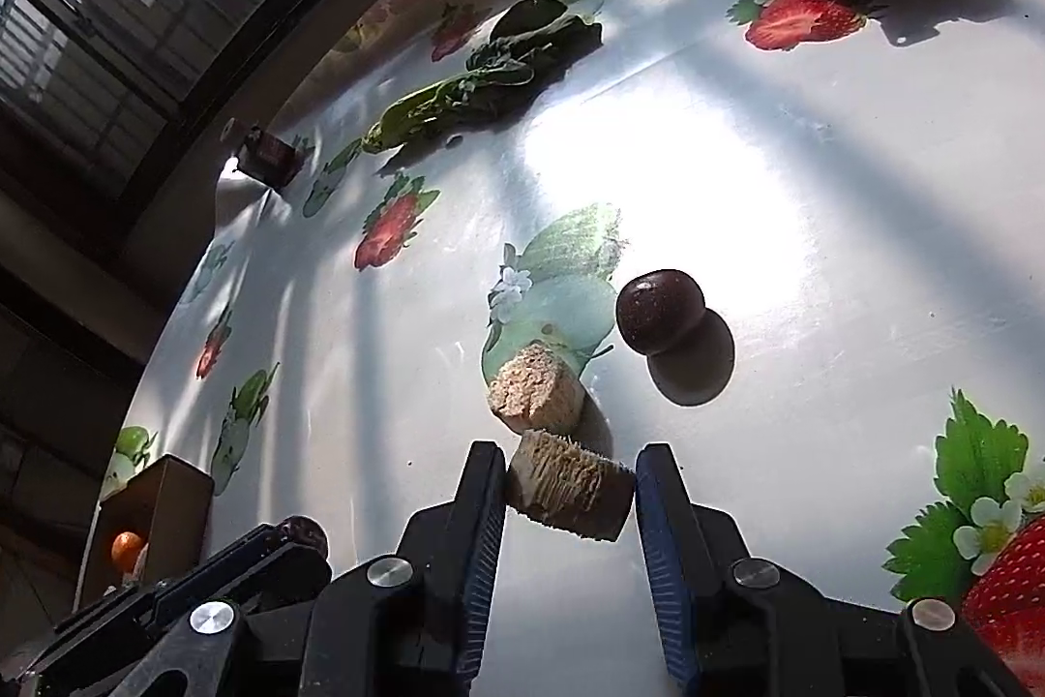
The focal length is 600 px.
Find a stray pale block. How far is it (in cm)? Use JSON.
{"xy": [564, 485], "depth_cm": 11.8}
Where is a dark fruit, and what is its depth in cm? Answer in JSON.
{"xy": [661, 306], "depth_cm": 17.0}
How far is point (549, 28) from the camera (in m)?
0.34
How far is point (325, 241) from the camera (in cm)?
42.3
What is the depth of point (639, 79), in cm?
27.7
